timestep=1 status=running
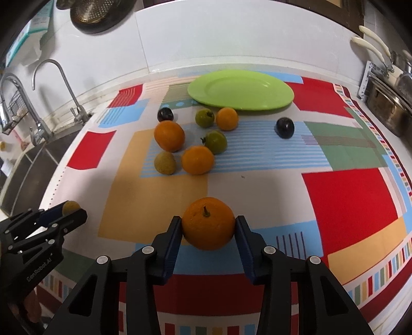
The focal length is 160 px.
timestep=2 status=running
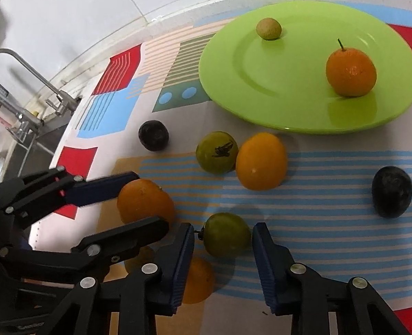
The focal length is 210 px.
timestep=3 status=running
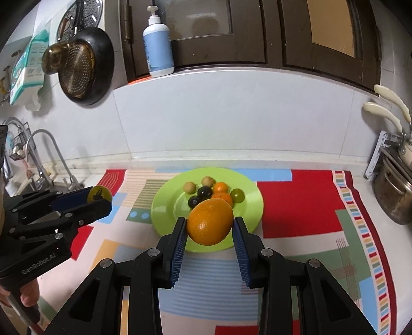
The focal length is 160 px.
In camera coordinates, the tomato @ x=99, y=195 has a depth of 5.4 inches.
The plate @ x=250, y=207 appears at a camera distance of 11.4 inches.
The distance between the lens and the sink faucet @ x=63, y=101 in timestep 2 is 14.2 inches.
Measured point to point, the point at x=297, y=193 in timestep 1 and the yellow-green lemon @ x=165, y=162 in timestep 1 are 5.9 inches apart.
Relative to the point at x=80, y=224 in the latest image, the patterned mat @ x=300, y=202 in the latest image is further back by 8.0 inches.
